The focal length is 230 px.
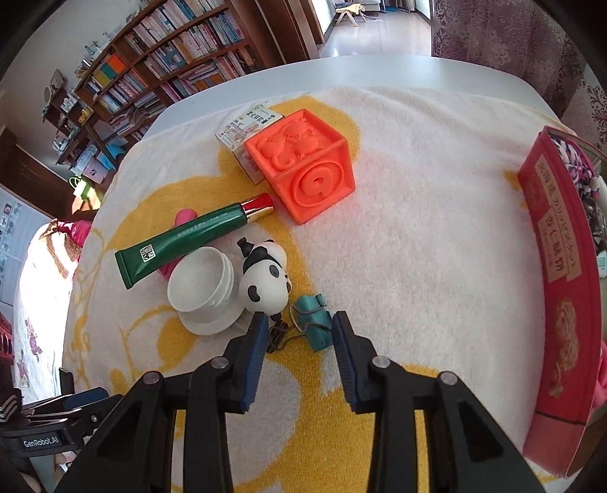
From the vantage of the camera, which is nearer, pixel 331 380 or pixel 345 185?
pixel 331 380

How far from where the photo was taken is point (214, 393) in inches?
2.40

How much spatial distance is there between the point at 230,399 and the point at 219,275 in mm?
91

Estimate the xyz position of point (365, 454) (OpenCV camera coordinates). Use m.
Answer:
(0.040, 0.116, 0.098)

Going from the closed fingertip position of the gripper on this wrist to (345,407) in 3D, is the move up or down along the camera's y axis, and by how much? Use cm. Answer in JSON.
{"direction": "down", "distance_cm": 5.0}

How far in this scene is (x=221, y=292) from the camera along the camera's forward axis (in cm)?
13.5

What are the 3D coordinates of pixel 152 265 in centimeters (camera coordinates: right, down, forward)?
(-10.0, 0.5, 13.7)

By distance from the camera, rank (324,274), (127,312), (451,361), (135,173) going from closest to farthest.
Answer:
(451,361) < (324,274) < (127,312) < (135,173)

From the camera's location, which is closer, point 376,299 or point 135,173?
point 376,299

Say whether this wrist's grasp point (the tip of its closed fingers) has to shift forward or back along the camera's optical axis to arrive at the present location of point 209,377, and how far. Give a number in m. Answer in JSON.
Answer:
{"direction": "back", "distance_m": 0.062}

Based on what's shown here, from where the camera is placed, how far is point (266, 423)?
0.399 ft

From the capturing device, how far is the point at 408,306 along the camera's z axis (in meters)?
0.126

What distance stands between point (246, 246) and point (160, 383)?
9.8cm

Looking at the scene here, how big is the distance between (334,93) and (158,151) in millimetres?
278

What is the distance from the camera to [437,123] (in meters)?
0.165

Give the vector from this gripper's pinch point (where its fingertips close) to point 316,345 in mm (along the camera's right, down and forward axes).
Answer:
(8, 12, -5)

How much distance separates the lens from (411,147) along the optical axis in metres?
0.164

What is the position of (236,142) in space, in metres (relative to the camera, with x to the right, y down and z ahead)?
(-0.048, -0.089, 0.159)

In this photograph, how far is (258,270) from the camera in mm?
131

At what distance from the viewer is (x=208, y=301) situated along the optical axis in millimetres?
129

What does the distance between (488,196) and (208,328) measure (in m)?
0.225

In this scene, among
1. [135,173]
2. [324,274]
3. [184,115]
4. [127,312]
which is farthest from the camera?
[184,115]

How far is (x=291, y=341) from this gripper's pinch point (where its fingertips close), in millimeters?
18

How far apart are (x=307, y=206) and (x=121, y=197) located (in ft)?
1.053

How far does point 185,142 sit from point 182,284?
0.238m

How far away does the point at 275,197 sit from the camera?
0.602 feet

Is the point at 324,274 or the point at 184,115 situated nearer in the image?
the point at 324,274
